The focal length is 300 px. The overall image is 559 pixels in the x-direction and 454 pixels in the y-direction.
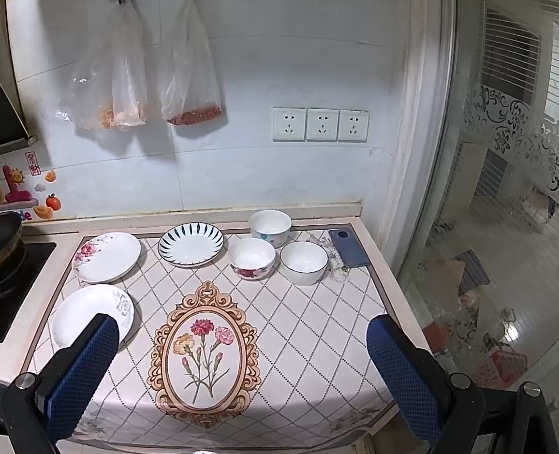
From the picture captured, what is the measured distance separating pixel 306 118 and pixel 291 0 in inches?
12.27

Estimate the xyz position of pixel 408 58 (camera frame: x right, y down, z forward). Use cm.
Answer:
(32.3, -40.2, 59.3)

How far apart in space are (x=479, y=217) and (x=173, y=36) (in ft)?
2.61

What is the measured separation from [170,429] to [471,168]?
0.86 meters

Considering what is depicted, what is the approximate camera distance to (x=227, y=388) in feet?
1.56

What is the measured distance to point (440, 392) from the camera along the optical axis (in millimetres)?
70

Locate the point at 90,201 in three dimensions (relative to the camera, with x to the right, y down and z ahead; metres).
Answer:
(-0.577, -0.080, 0.786)

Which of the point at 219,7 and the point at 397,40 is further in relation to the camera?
the point at 397,40

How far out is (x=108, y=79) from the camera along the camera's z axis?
0.53 m

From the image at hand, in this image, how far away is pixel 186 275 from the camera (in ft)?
2.32

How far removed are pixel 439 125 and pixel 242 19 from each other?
0.52 m

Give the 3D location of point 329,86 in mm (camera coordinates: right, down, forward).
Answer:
(135, -356, 701)

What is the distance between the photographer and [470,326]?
55.7 cm

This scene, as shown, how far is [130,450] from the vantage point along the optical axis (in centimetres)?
58.5

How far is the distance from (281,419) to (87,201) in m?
0.81

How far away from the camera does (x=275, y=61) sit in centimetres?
64.4

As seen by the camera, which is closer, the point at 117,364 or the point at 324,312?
the point at 117,364

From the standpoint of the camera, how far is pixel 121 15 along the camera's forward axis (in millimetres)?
481

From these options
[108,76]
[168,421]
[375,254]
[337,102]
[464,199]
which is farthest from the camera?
[375,254]

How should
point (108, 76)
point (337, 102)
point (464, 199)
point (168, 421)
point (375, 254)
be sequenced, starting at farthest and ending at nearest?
point (375, 254) → point (337, 102) → point (464, 199) → point (108, 76) → point (168, 421)

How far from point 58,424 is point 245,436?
0.62 m

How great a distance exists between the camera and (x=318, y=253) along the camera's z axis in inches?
28.42

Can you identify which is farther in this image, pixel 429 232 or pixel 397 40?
pixel 429 232
